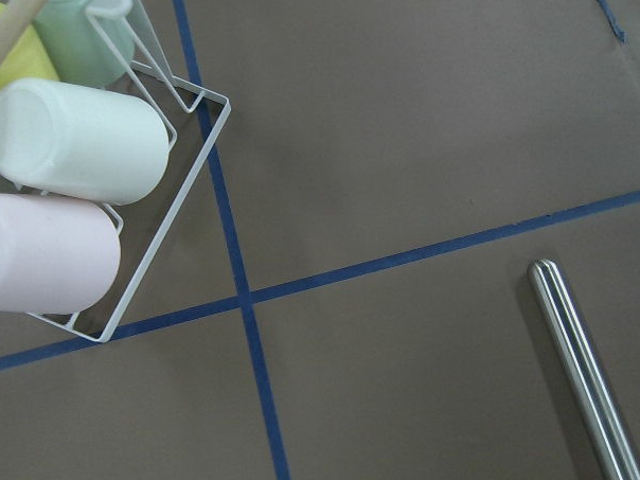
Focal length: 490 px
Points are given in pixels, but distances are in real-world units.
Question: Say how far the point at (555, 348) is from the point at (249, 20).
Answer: roughly 0.39 metres

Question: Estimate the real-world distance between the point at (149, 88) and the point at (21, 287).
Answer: roughly 0.24 metres

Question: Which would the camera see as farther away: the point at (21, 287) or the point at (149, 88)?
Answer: the point at (149, 88)

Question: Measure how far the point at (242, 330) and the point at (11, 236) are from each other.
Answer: roughly 0.18 metres

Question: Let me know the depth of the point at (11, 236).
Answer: roughly 0.25 metres

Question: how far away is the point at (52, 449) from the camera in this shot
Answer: roughly 0.36 metres

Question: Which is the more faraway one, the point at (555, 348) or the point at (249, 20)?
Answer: the point at (249, 20)

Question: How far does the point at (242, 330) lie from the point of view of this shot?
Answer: roughly 0.39 metres

